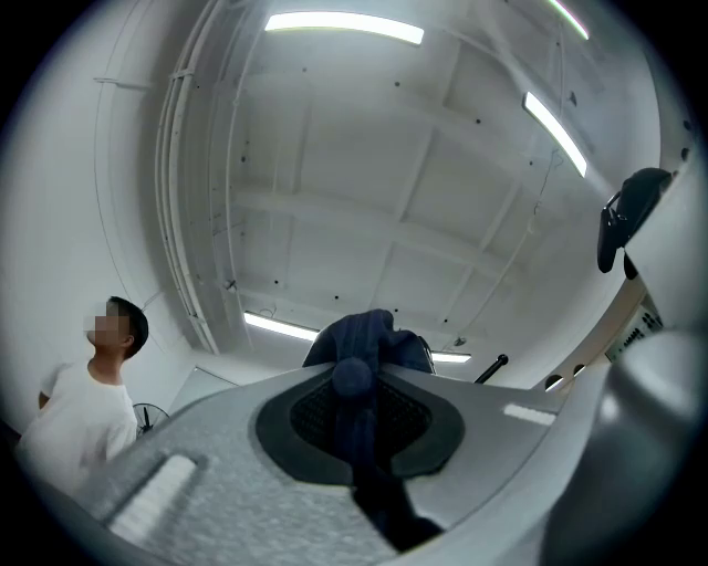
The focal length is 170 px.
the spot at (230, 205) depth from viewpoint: 2.08 m
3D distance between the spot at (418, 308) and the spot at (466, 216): 1.79 m
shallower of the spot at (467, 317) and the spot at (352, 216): the spot at (352, 216)
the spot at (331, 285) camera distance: 2.78 m
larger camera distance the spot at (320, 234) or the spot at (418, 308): the spot at (418, 308)
